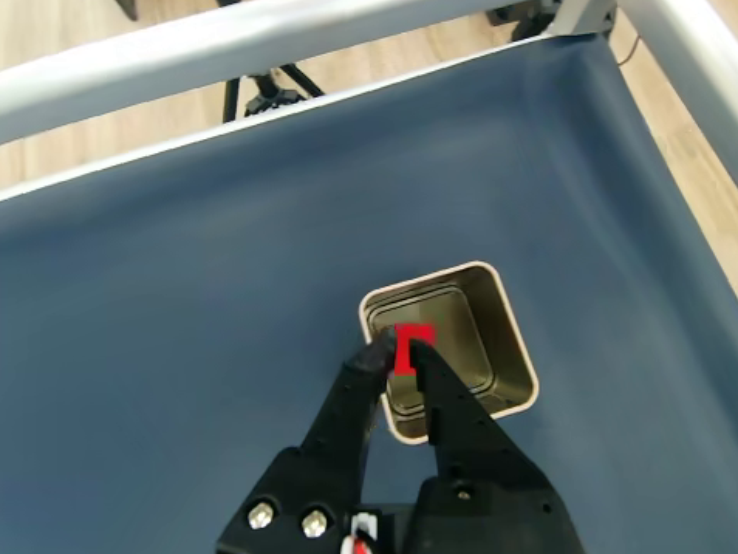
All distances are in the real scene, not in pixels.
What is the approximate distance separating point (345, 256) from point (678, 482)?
0.26 meters

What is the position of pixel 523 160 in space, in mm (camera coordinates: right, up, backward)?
(115, 87, -274)

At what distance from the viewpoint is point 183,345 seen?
0.849 feet

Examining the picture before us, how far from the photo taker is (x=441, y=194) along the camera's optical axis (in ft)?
0.90

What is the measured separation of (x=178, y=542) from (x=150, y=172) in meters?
0.24

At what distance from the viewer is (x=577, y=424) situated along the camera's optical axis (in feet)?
0.80

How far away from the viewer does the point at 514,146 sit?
0.906ft

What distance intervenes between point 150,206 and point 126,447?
6.19 inches

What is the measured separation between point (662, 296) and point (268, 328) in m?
0.27

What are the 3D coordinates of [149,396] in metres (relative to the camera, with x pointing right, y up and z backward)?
(-0.140, -0.076, -0.253)

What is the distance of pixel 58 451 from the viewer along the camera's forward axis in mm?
249

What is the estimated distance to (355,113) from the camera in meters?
0.28

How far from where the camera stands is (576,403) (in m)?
0.25

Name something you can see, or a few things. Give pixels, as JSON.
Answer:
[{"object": "cube", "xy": [404, 352]}, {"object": "container", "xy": [500, 350]}]

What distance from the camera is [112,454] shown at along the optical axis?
0.814ft
